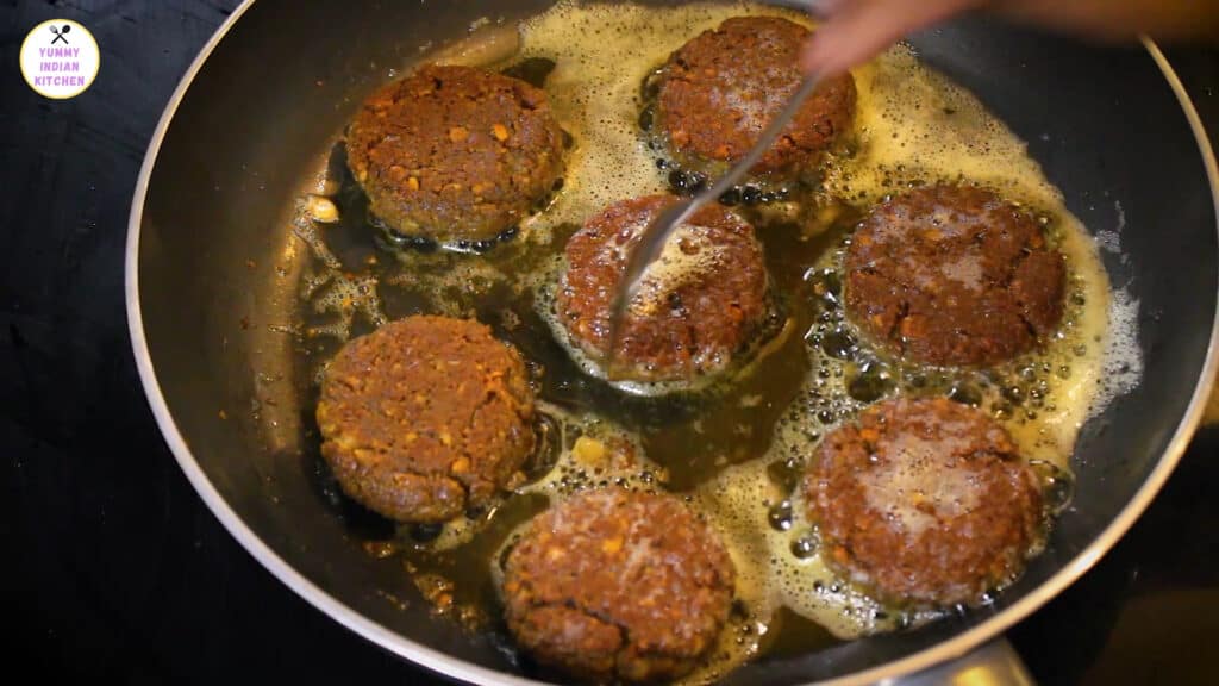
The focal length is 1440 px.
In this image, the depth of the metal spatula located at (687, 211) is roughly 372 millimeters.
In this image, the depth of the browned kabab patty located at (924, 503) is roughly 363 millimeters.
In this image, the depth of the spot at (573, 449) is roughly 388 millimeters.
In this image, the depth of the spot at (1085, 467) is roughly 379 millimeters.
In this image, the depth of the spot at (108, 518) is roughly 390 millimeters.
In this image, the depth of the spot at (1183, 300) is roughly 385 millimeters.
